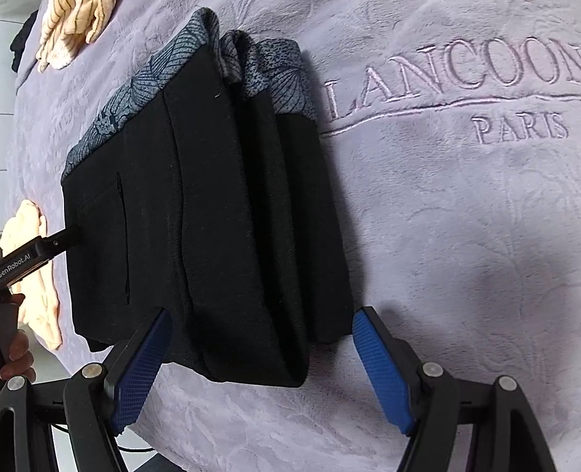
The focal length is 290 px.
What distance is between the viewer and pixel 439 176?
12.3cm

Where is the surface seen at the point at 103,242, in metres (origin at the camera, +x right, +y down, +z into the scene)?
(-0.150, 0.005, 0.201)

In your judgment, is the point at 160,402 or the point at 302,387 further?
the point at 160,402

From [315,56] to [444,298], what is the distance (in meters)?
0.146

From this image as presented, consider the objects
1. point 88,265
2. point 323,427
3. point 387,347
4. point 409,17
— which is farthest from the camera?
point 88,265

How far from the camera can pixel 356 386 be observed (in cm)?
14.1

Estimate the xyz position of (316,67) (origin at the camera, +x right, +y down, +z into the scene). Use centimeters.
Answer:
(1.7, -9.6, 14.6)

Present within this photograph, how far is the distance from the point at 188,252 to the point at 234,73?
90 millimetres

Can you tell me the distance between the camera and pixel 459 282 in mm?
119

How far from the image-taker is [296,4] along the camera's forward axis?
0.139 m

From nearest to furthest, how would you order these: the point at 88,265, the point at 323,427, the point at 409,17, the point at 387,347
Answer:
1. the point at 387,347
2. the point at 409,17
3. the point at 323,427
4. the point at 88,265

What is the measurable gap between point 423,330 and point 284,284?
74 mm

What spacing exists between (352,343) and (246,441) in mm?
127

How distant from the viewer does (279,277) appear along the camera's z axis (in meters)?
0.121

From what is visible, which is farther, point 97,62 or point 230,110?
point 97,62

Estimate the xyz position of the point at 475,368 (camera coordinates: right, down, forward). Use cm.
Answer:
(9.3, 6.5, 11.2)

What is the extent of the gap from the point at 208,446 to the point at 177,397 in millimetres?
57

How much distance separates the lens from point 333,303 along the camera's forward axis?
5.13 inches

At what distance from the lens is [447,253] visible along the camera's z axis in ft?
0.402

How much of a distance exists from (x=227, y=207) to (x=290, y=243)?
0.032m

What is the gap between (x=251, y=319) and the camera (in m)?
0.119

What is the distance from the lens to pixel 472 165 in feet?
0.375

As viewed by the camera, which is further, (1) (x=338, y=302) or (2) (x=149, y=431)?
(2) (x=149, y=431)
